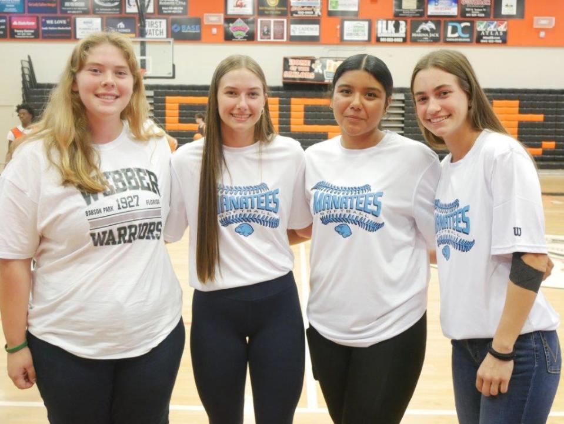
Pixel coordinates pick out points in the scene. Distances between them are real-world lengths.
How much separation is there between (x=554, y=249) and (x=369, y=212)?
218 inches

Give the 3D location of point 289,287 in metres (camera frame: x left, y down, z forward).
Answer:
(-0.03, 0.28, 2.00)

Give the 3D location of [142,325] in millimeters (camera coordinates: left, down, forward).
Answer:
(444, 360, 1682)

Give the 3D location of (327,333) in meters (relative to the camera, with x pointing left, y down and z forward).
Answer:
(-0.16, 0.44, 1.90)

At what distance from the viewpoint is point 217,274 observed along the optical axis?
75.3 inches

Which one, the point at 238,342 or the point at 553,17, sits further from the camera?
the point at 553,17

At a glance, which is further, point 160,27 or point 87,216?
point 160,27

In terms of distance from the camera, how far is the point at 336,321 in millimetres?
1893

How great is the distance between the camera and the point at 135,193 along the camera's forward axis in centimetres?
168

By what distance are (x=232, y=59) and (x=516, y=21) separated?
13.4 m

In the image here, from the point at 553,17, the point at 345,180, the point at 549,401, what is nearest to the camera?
the point at 549,401

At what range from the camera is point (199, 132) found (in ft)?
40.5

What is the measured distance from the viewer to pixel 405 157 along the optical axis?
6.18 ft

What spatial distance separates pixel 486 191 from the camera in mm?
1572

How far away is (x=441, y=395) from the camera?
3.11m

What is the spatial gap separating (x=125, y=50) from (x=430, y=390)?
8.40ft

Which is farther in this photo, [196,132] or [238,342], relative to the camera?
[196,132]

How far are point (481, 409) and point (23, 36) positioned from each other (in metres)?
14.8

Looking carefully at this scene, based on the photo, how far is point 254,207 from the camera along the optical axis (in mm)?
1916

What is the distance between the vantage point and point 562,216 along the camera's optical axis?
8.70 m

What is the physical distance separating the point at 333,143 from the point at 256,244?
19.4 inches

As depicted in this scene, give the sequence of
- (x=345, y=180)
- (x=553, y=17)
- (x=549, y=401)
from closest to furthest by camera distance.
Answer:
(x=549, y=401) < (x=345, y=180) < (x=553, y=17)

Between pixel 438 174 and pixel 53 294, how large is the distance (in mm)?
1347
